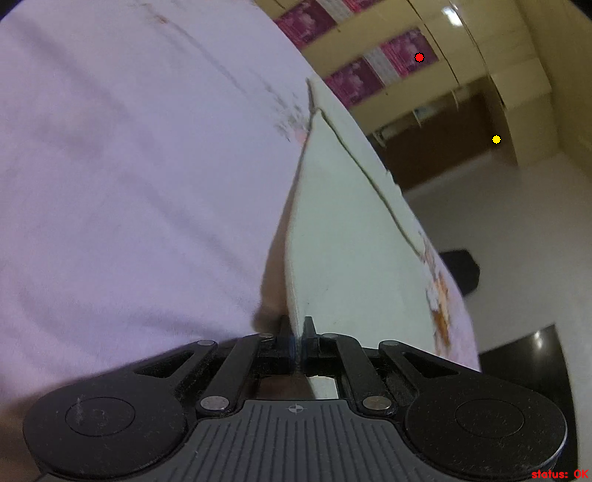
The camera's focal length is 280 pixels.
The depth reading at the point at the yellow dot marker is 8.9 ft.
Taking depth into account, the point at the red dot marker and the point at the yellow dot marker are 5.8 ft apart.
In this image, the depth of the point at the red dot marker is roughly 6.1 ft.
